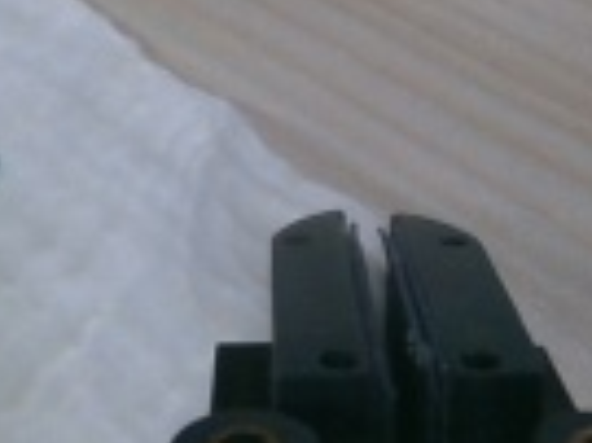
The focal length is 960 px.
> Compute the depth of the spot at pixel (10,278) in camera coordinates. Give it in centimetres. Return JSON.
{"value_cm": 13.7}
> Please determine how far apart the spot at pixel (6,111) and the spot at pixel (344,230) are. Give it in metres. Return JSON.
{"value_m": 0.079}
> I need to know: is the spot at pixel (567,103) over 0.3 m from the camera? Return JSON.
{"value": false}
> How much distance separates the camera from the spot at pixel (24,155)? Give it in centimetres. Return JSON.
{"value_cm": 14.9}
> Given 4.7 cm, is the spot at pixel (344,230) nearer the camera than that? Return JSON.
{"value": false}
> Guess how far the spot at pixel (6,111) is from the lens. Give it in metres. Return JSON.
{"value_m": 0.155}
